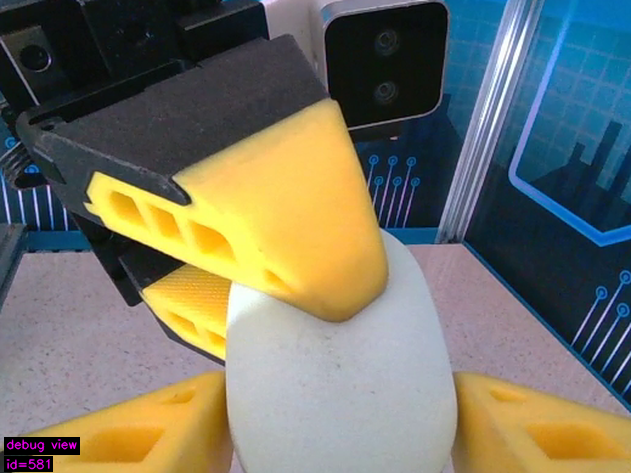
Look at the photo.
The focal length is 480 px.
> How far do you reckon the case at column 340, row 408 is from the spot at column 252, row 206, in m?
Roughly 0.037m
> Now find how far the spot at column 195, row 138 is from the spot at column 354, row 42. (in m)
Roughly 0.078m
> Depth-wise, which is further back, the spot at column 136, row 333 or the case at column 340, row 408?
The spot at column 136, row 333
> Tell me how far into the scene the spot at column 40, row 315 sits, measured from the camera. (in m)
Roughly 0.560m
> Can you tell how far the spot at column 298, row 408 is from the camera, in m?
Roughly 0.081m
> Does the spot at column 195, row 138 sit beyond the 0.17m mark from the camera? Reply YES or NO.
NO
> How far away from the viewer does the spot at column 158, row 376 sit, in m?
Roughly 0.510m
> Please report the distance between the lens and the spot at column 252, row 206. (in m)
Roughly 0.082m
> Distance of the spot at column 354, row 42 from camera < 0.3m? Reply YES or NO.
YES
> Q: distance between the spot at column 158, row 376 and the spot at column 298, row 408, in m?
Roughly 0.474m
